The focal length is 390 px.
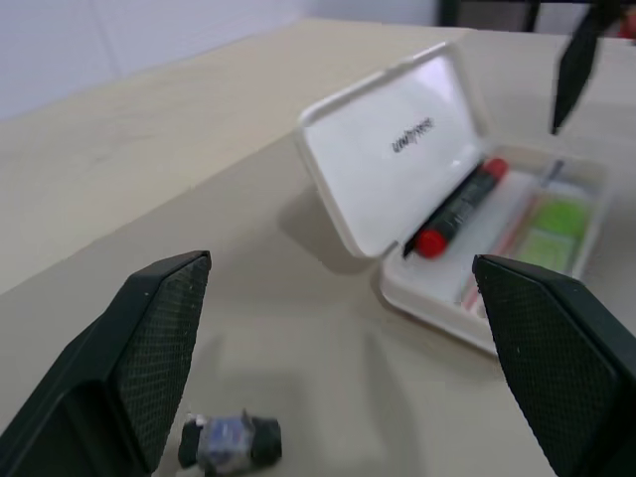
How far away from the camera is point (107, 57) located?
0.621 meters

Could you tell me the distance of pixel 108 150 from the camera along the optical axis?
436mm

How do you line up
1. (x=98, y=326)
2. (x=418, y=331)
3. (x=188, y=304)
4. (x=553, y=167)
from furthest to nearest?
(x=553, y=167), (x=418, y=331), (x=188, y=304), (x=98, y=326)

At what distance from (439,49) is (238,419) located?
26.5cm

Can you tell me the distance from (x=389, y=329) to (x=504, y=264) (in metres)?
0.120

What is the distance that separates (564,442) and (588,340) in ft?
0.065

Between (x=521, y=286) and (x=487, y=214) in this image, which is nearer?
(x=521, y=286)

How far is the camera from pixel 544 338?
0.074 m

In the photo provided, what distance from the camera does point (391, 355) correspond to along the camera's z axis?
0.193 metres

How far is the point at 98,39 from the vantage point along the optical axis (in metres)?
0.602

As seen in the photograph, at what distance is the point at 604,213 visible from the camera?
0.815 ft

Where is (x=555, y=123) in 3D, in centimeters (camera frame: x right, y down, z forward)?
(14.8, -7.3, 24.0)

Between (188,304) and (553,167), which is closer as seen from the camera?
(188,304)

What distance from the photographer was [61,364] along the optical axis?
5.8cm

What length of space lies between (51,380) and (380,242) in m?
0.175

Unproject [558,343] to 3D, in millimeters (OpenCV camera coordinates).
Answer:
(44, 19, 70)

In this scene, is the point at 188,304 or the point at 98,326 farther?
the point at 188,304

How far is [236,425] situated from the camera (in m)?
0.150

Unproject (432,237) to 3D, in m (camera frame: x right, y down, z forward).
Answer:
(0.066, -0.002, 0.224)

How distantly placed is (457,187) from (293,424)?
0.587ft

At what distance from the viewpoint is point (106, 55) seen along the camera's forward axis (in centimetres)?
61.8

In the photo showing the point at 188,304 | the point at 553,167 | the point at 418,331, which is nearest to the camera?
the point at 188,304

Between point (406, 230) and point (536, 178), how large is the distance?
0.429 ft
